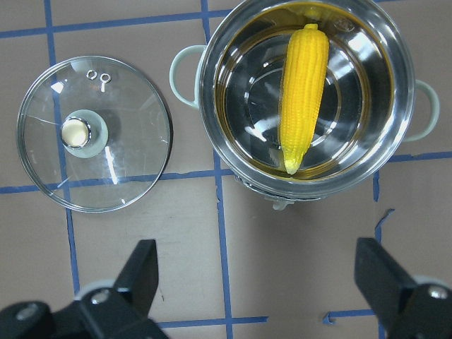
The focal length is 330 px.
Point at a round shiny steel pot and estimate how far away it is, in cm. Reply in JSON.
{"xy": [366, 106], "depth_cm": 42.3}
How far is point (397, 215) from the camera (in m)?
0.50
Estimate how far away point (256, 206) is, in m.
0.51
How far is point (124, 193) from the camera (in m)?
0.51
